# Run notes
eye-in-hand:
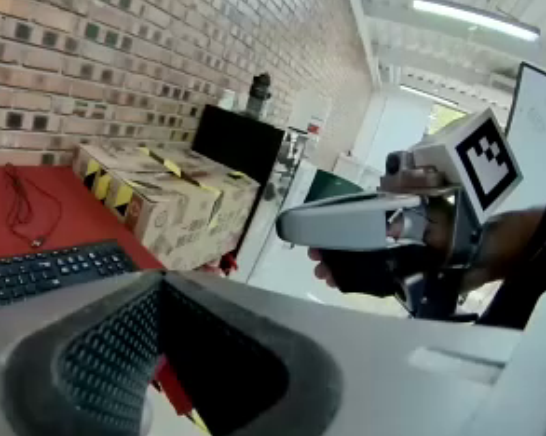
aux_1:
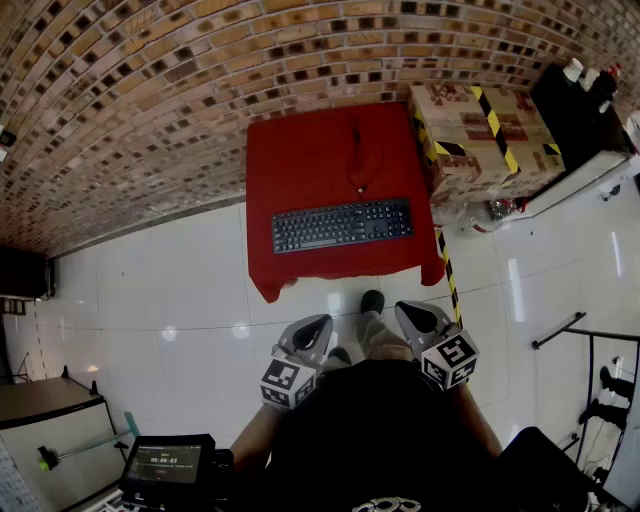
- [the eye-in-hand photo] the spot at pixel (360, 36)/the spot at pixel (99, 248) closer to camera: the spot at pixel (99, 248)
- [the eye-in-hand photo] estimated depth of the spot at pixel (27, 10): 14.3 inches
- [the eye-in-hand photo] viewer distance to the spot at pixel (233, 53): 47.8 inches
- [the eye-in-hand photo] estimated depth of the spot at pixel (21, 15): 14.2 inches
